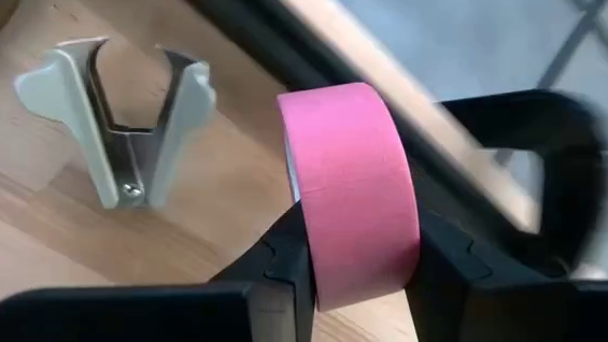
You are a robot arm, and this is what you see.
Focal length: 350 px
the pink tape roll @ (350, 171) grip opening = 1.0 in.
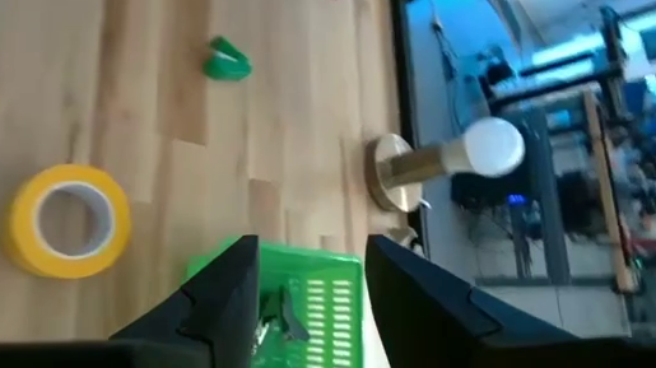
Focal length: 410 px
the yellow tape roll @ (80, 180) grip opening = 2.4 in.
